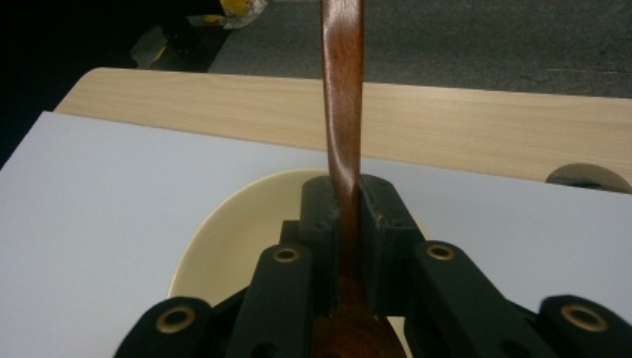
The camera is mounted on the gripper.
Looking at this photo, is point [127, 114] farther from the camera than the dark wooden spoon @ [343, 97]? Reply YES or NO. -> YES
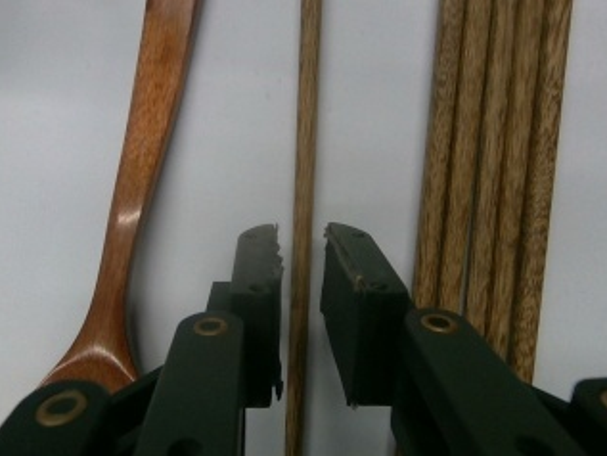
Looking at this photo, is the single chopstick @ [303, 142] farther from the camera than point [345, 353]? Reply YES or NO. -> YES
